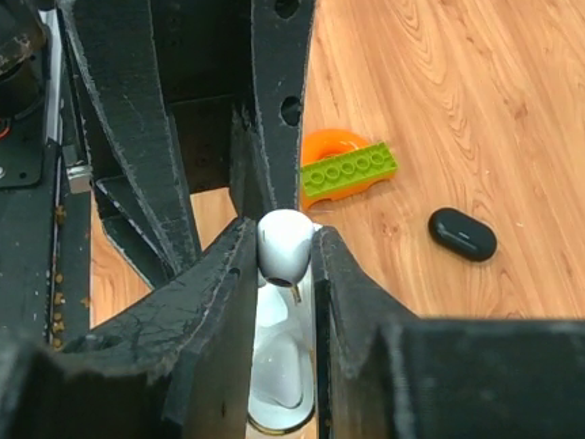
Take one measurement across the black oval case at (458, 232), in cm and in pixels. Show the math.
Actual span ~ 6.6 cm
Endpoints: (429, 218), (495, 250)
Span in pixels = sqrt((495 - 429)**2 + (250 - 218)**2) = 73 px
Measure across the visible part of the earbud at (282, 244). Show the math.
Actual span ~ 1.7 cm
Endpoints: (272, 281), (293, 209)
Span in pixels = sqrt((293 - 272)**2 + (281 - 209)**2) = 75 px
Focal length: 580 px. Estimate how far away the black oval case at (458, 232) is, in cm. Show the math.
Distance from the camera = focal length * actual span / span in pixels = 580 * 6.6 / 73 = 52.4 cm
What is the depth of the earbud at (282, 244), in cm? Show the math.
Distance from the camera = focal length * actual span / span in pixels = 580 * 1.7 / 75 = 13.1 cm
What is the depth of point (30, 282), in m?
0.489
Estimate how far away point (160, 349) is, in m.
0.074
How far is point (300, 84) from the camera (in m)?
0.180
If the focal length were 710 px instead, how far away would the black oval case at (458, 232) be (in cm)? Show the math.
Distance from the camera = focal length * actual span / span in pixels = 710 * 6.6 / 73 = 64.2 cm
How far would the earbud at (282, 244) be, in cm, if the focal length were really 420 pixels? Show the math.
Distance from the camera = focal length * actual span / span in pixels = 420 * 1.7 / 75 = 9.5 cm
